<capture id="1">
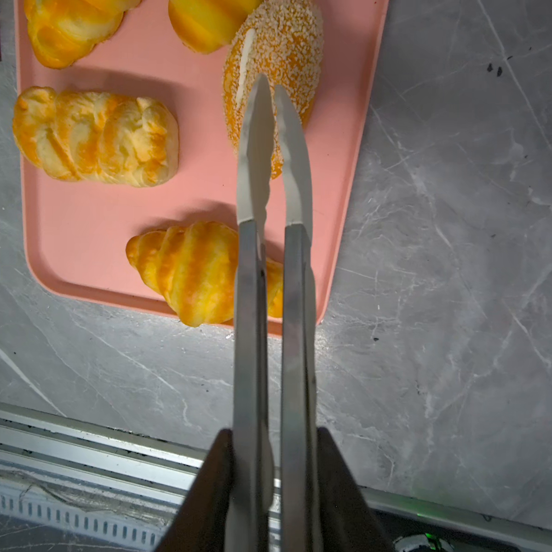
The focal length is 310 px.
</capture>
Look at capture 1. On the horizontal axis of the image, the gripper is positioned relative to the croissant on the right.
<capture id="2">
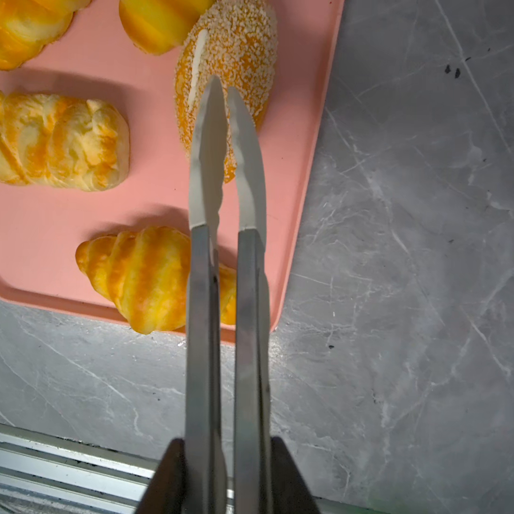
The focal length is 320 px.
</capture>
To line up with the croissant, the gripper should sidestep left.
